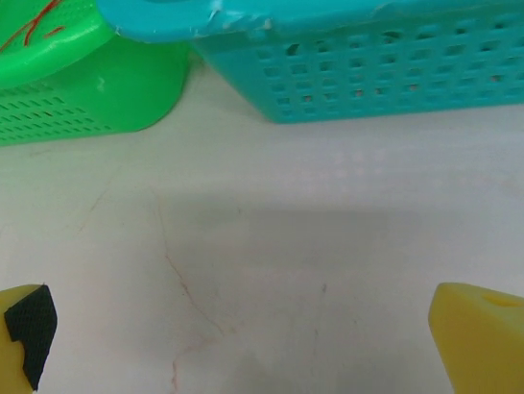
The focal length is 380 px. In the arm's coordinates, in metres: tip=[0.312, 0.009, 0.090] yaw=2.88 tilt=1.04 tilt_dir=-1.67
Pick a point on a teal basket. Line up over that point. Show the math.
Teal basket: at (324, 24)
Going straight down, the gripper lands at: (290, 343)
Error right in the image: about 0.030 m
Error up in the image: about 0.058 m
Image right, in the arm's axes = (cos(yaw), sin(yaw)) = (cos(2.88), sin(2.88)) = (-0.966, 0.259)
Image up, in the arm's axes = (-sin(yaw), cos(yaw)) = (-0.259, -0.966)
Move = error right * image right + error up * image up = 0.030 * (-0.966, 0.259) + 0.058 * (-0.259, -0.966) = (-0.044, -0.048) m
New position = tip + move = (0.312, 0.009) + (-0.044, -0.048) = (0.268, -0.039) m
Distance to move = sqrt((-0.044)^2 + (-0.048)^2) = 0.065 m
Already lined up (within 0.02 m)? 0.065 >= 0.02, so no
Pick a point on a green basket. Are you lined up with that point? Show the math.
Green basket: at (83, 81)
Going straight down, the gripper lands at: (290, 343)
Error right in the image: about -0.077 m
Error up in the image: about 0.106 m
Image right, in the arm's axes = (cos(yaw), sin(yaw)) = (cos(2.88), sin(2.88)) = (-0.966, 0.259)
Image up, in the arm's axes = (-sin(yaw), cos(yaw)) = (-0.259, -0.966)
Move = error right * image right + error up * image up = -0.077 * (-0.966, 0.259) + 0.106 * (-0.259, -0.966) = (0.047, -0.122) m
New position = tip + move = (0.312, 0.009) + (0.047, -0.122) = (0.359, -0.113) m
Distance to move = sqrt(0.047^2 + (-0.122)^2) = 0.131 m
Lined up (within 0.02 m)? 0.131 >= 0.02, so no
